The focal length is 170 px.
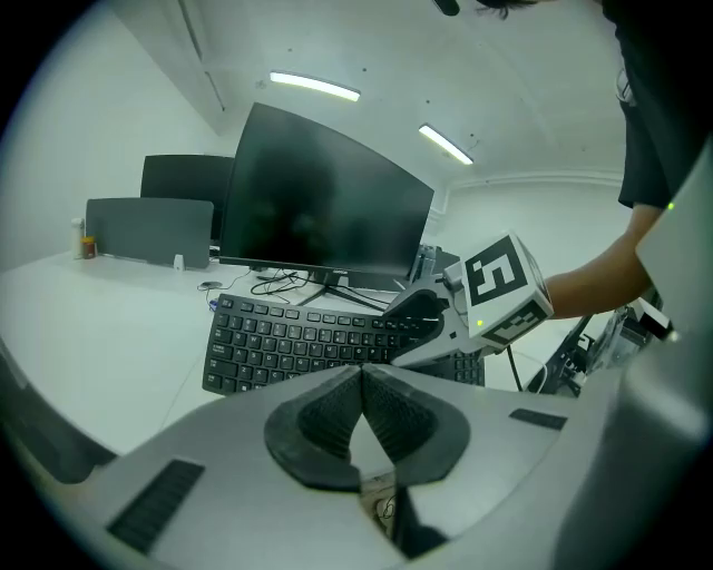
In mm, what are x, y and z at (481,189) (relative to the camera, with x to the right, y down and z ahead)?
(2645, -1989, 2871)

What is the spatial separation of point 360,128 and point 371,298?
354.2 centimetres

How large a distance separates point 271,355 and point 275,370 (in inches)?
0.71

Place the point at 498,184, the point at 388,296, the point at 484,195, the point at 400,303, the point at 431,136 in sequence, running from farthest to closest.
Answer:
the point at 484,195 > the point at 498,184 > the point at 431,136 > the point at 388,296 > the point at 400,303

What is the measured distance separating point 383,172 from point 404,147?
3.69 meters

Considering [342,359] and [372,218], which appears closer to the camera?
[342,359]

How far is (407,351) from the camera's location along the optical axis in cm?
19.5

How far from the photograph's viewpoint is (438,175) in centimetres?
339.4

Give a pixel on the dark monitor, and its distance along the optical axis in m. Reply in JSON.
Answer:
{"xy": [324, 200], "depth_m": 0.382}

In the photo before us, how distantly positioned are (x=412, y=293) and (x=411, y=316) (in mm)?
44

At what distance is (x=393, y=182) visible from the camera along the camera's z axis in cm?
45.8

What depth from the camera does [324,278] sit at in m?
0.56

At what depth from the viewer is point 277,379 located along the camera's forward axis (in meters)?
0.17

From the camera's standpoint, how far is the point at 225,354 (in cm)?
16.1

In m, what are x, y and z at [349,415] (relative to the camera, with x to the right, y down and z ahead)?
(-0.006, 0.082, 0.087)

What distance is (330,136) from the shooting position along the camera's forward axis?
32.3 cm

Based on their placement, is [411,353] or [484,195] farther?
[484,195]

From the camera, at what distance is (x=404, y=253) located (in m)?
0.59
